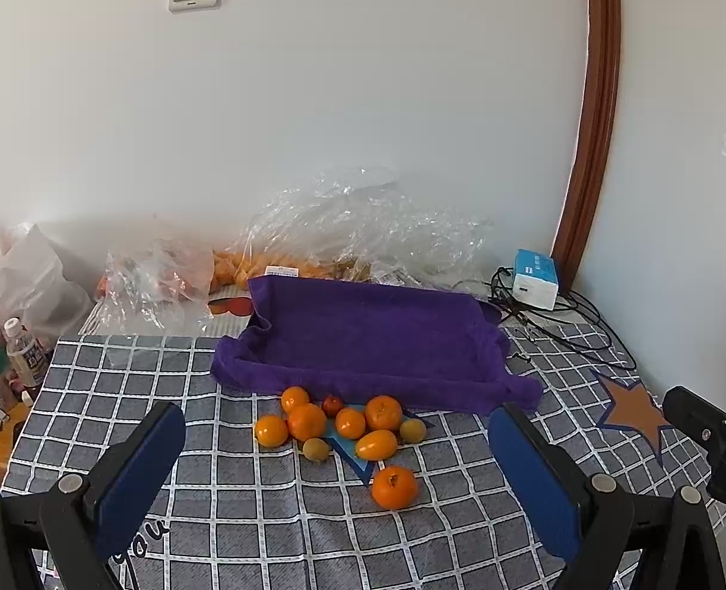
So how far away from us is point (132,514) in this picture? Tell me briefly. The range from the camera to point (132,514) is 6.2 centimeters.
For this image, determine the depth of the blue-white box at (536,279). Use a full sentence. The picture puts the blue-white box at (536,279) at a depth of 61.6 centimeters.
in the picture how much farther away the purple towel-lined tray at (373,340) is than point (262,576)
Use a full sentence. The front-to-back separation from point (262,576) back to the purple towel-lined tray at (373,340) is 28.2 centimeters.
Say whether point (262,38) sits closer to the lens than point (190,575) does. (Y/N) N
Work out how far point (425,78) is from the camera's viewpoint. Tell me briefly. The camera is separated from point (425,78) by 55.8 centimeters.
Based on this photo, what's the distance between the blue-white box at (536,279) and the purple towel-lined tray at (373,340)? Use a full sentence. Measured point to point, the blue-white box at (536,279) and the purple towel-lined tray at (373,340) are 33.8 centimeters apart.
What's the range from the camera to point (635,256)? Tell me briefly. Looking through the camera, point (635,256) is about 57.7 centimeters away.
